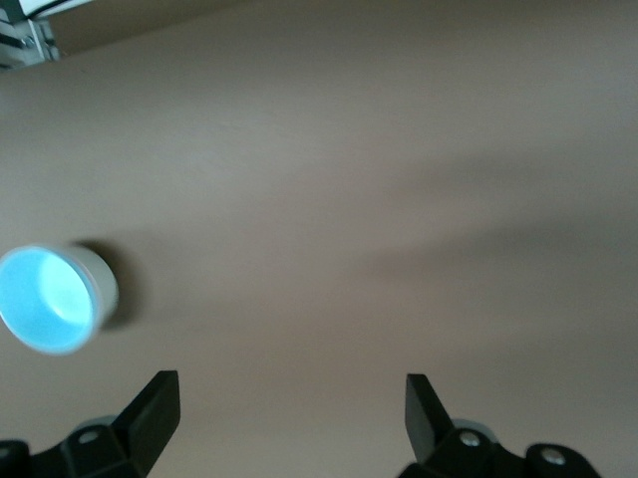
> Estimate, in the real 3D scene, the distance from the blue bowl at (47, 299) to the spot at (520, 221). Measure in millimetres.
535 mm
> is the spot at (520, 221) nearer to camera compared to the spot at (277, 367)
yes
> How much further from the camera does the blue bowl at (47, 299) appear to be than the spot at (459, 223) in millimetres?
62 mm
> What's the as-the-crow-flies distance from the spot at (459, 223) to the spot at (565, 41) in millimetres?
188 mm
